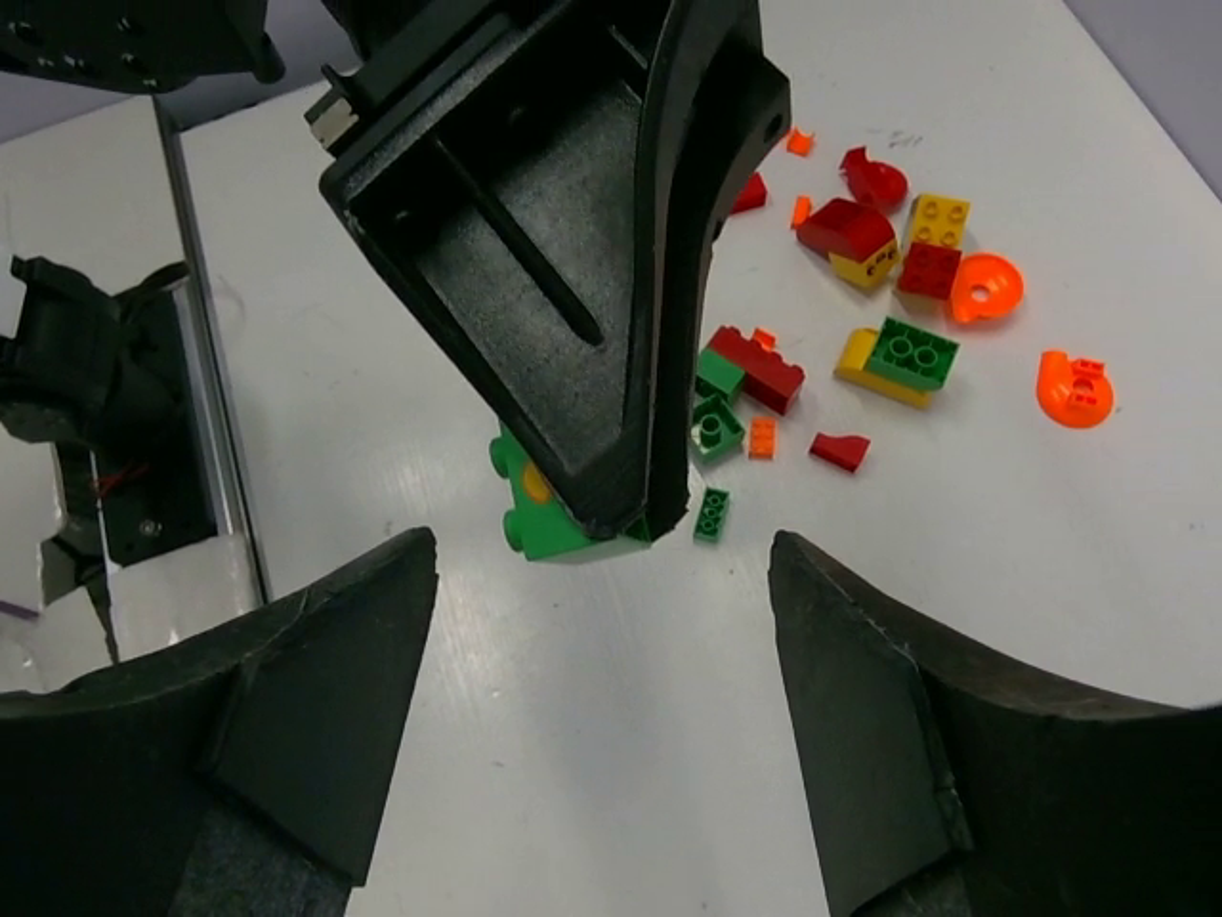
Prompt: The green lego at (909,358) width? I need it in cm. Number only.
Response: 4.7

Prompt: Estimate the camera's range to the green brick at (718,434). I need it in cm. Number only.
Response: 47.5

